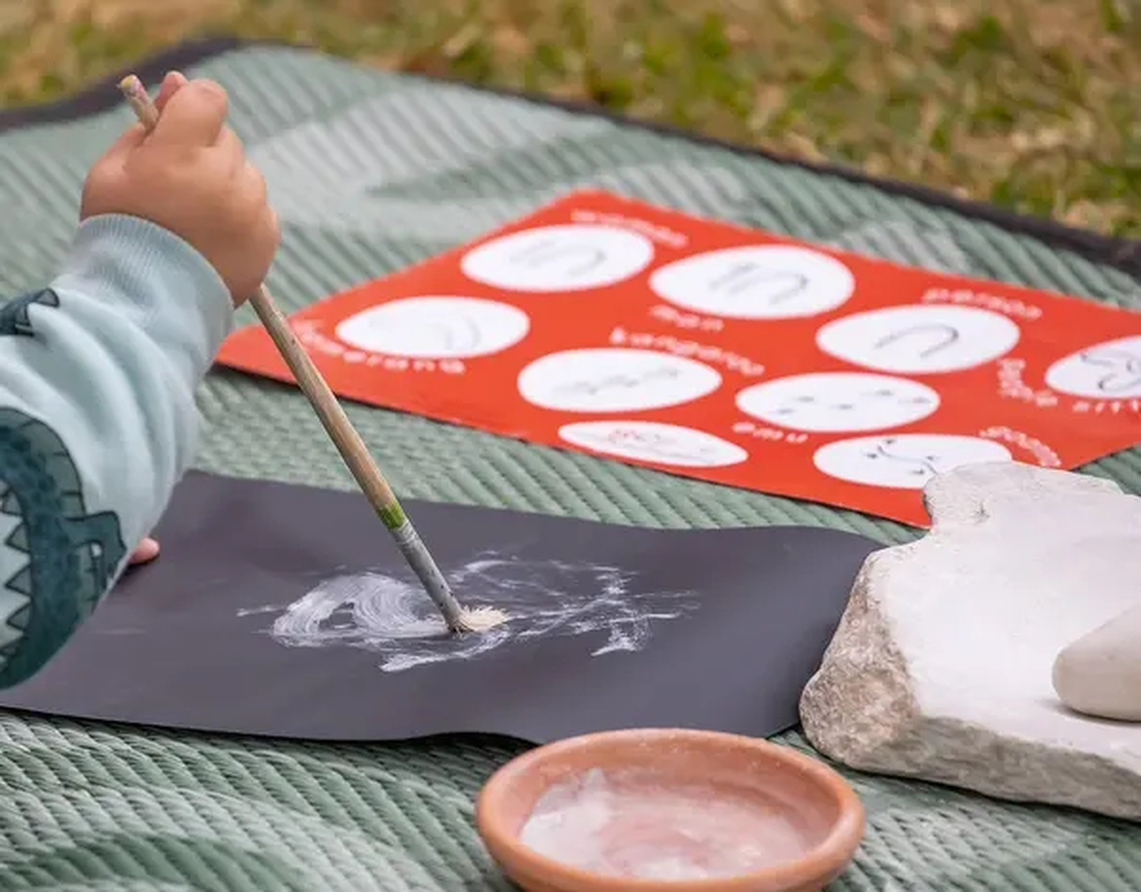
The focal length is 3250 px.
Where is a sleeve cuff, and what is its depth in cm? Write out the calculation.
Position in the image: (153, 284)
Endpoints: (78, 229), (225, 337)
Span in the image = √((225 - 78)² + (337 - 229)²) = 182 px
Real span ≈ 5.8 cm
Depth = focal length · real span / span in the image = 3250 · 5.8 / 182 = 103.6 cm
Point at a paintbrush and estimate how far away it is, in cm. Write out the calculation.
Position in the image: (345, 432)
Endpoints: (124, 78), (470, 630)
Span in the image = √((470 - 124)² + (630 - 78)²) = 651 px
Real span ≈ 22.3 cm
Depth = focal length · real span / span in the image = 3250 · 22.3 / 651 = 111.3 cm
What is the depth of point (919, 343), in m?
1.422
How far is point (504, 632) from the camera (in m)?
1.133
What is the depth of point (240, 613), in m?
1.162
